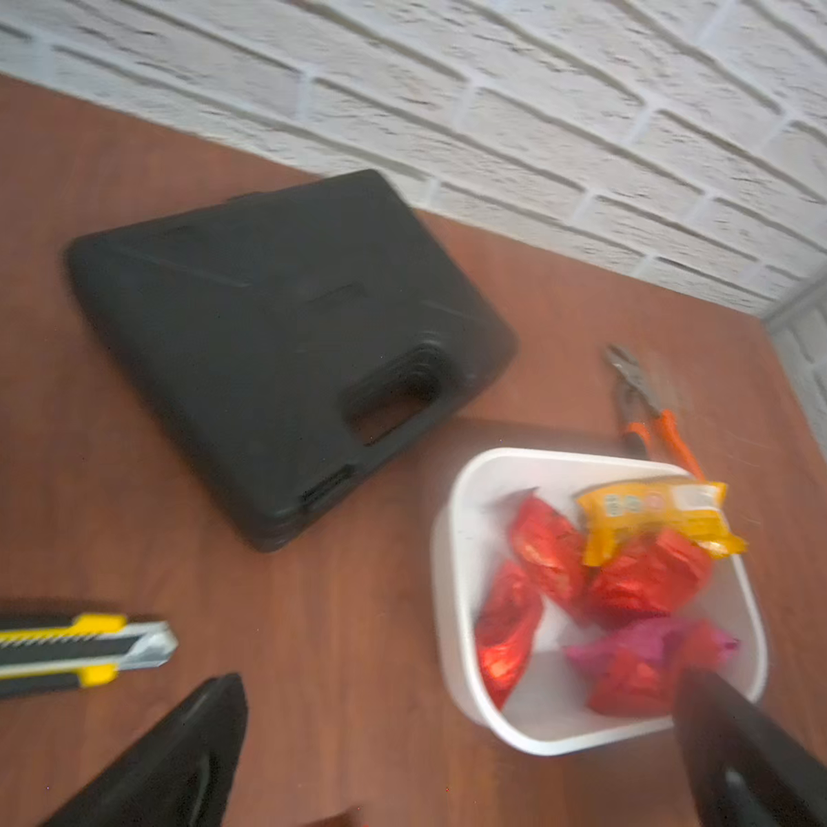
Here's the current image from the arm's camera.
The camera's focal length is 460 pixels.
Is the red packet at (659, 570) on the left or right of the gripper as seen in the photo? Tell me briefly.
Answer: From what I can see, right.
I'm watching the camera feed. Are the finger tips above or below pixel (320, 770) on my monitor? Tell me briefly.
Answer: In the frame, the finger tips are above pixel (320, 770).
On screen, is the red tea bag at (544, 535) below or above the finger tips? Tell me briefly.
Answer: In the photo, the red tea bag at (544, 535) is above the finger tips.
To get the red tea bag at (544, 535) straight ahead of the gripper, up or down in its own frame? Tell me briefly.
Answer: Go down.
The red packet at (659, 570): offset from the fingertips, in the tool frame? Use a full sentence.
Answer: Go 0.140 meters to the right, 0.149 meters down and 0.188 meters forward.
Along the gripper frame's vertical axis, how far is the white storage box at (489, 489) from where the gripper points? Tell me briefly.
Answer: Go 0.104 meters down.
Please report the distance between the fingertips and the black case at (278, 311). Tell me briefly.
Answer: 0.249 meters in a straight line.
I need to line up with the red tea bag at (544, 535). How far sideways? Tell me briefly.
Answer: It comes to 0.060 meters to the right.
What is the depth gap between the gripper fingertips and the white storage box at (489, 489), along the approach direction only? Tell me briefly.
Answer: About 0.217 meters along the axis.
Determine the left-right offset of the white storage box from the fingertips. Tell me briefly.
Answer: Around 0.018 meters to the right.
